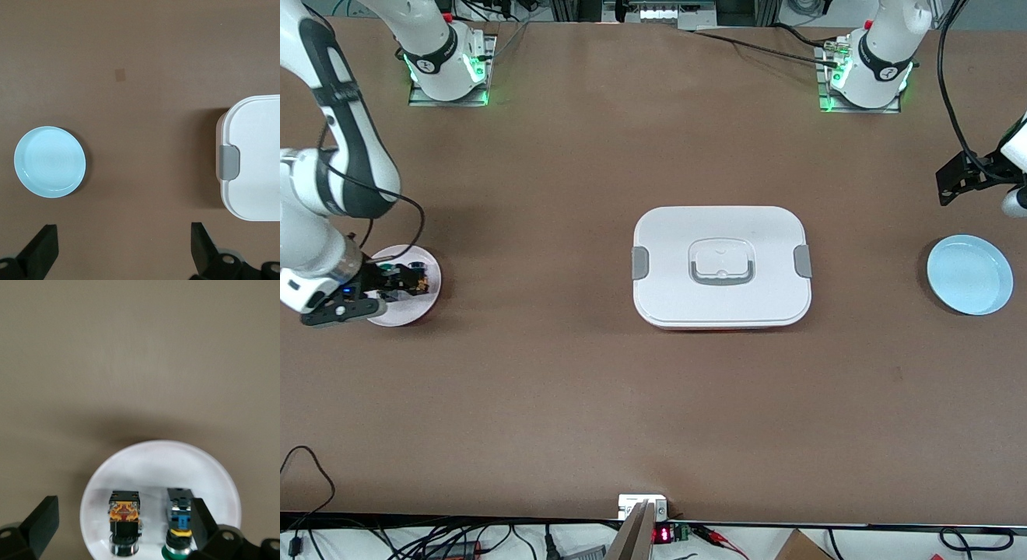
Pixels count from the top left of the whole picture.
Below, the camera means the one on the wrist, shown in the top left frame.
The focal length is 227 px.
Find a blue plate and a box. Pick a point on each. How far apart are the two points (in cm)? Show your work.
Blue plate: at (49, 162), depth ≈ 58.3 cm
Box: at (278, 157), depth ≈ 40.7 cm
Offset in the image plane ≈ 48.4 cm
Depth offset = 58.3 − 40.7 = 17.6 cm
Total distance = √(offset in the image plane² + depth offset²) = √(48.4² + 17.6²) = 51.5 cm
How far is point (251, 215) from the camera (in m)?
0.422
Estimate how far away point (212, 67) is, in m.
0.538
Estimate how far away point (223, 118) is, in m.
0.456
